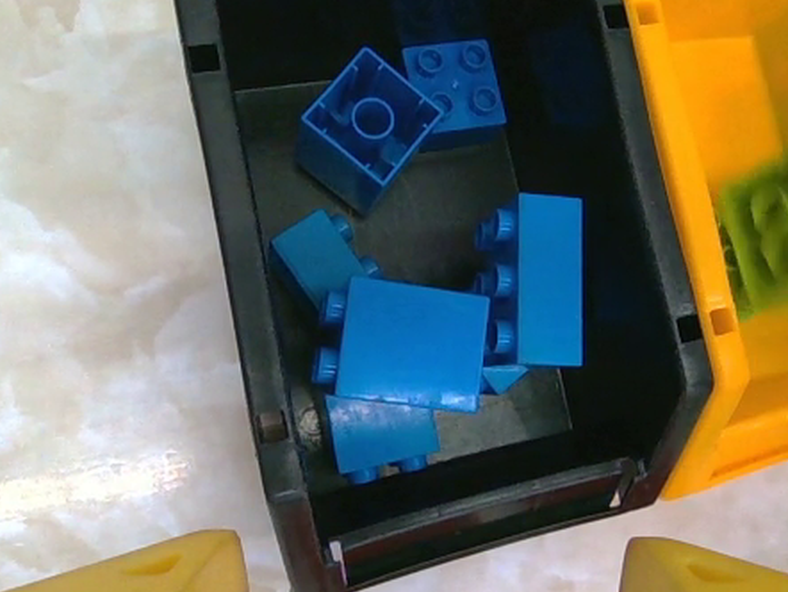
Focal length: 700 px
**Question:** Can you tell whether the blue legos at pixel (414, 341) is broader than 8 cm? (yes/no)
**Answer:** no

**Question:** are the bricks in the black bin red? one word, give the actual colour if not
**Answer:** Blue

**Question:** Measure how far the blue legos at pixel (414, 341) and the black bin at pixel (229, 238) are from each other. No need to be exact.
**Answer:** 5 cm

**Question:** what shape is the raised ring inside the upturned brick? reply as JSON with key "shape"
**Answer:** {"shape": "circle"}

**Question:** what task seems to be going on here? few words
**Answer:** sorting toy bricks by colour

**Question:** Depth of the blue legos at pixel (414, 341) from the viewer? No need to be exact.
**Answer:** 18 cm

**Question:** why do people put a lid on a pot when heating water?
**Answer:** It traps the heat so the water boils faster.

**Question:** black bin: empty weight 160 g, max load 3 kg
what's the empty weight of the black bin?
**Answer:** 160 g

